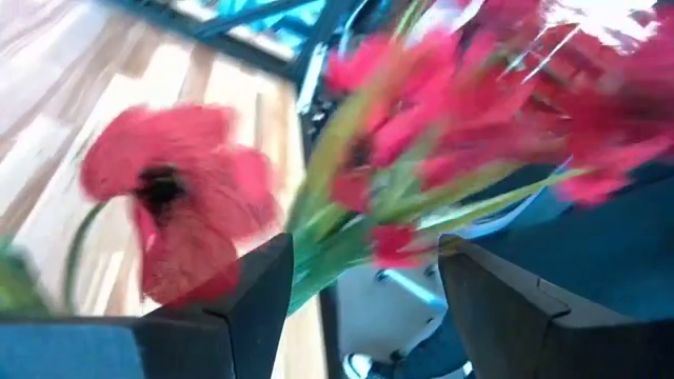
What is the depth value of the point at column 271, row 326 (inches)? Roughly 3.2 in from the viewpoint.
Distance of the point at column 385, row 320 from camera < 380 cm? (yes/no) yes
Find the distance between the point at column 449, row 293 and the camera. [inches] It's about 3.8 in away.
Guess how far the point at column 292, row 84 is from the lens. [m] About 0.795 m.
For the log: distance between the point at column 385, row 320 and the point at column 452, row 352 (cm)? roughly 53.6 cm
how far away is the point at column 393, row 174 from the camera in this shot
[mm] Looks like 102 mm.
